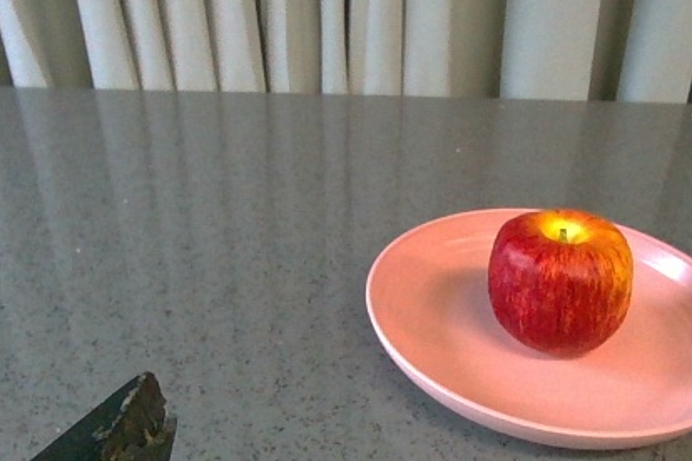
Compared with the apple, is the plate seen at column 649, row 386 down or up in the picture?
Down
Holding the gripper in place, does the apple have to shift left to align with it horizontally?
Yes
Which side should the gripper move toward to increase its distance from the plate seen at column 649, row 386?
Left
